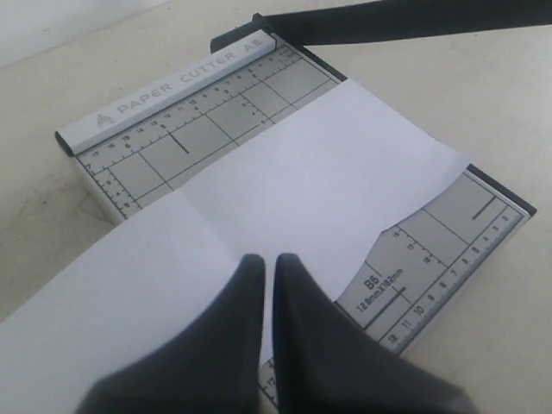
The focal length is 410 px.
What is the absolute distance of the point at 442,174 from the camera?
0.251 meters

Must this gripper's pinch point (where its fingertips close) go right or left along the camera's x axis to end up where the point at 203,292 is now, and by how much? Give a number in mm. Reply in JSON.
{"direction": "left", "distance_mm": 32}

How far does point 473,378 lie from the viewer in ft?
0.733

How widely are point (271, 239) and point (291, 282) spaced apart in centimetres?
12.5

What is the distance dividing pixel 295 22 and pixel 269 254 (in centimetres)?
18.3

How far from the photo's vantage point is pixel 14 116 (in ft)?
1.046

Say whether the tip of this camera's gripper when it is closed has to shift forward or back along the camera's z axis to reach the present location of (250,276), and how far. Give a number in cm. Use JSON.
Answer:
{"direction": "back", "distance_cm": 2.2}

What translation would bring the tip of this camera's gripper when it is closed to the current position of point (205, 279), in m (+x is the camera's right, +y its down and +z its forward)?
(-0.032, 0.018, 0.088)

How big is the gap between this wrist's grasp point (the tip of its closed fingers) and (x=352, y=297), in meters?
0.098

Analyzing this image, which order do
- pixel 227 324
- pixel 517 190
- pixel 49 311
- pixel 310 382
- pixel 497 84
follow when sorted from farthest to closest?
pixel 497 84, pixel 517 190, pixel 49 311, pixel 227 324, pixel 310 382

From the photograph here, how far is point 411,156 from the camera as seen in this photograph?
25.9cm

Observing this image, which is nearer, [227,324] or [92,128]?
[227,324]

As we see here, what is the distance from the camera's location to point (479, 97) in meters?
0.349

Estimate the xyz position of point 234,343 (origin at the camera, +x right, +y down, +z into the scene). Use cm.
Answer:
(-0.6, 2.6, 7.0)

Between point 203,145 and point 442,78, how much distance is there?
0.226 metres

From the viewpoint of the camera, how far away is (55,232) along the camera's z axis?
264 millimetres

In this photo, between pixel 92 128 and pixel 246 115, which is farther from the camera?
pixel 246 115

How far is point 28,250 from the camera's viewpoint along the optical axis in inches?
10.10

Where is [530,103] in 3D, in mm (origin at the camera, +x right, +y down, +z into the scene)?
(216, -70, 347)

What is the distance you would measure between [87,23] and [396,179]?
11.96 inches

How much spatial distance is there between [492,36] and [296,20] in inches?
8.36

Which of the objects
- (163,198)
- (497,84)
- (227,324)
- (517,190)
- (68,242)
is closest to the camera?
(227,324)

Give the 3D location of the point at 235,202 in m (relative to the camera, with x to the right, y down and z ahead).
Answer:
(-0.020, 0.008, 0.235)

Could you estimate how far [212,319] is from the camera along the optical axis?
0.079m

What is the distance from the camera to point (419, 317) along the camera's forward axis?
203mm

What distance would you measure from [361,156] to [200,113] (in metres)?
0.109

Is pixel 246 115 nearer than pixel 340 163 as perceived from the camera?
No
